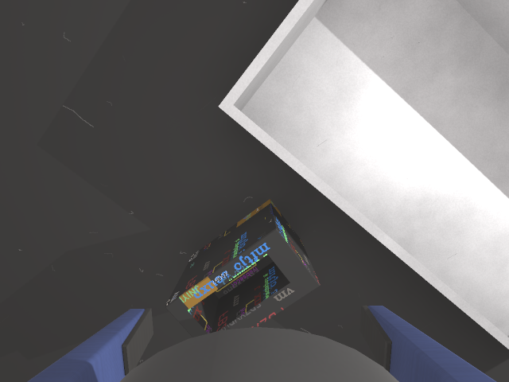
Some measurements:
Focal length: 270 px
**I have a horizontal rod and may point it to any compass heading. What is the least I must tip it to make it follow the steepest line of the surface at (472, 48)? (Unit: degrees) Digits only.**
0

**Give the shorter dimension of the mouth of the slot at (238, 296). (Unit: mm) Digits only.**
18

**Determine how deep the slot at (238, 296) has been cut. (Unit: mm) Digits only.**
32

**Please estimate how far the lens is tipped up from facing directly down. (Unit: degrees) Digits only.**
12

